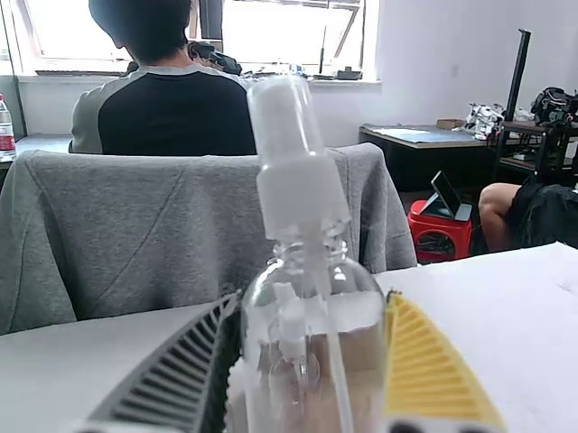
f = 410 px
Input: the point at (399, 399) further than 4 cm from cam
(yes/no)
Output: Yes.
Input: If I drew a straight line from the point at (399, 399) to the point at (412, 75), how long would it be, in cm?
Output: 247.3 cm.
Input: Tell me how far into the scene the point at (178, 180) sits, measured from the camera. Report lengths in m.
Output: 0.463 m.
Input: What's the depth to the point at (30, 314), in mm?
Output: 469 mm.
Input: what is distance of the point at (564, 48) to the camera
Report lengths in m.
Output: 2.397 m.
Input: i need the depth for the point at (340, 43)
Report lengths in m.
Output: 2.499 m.
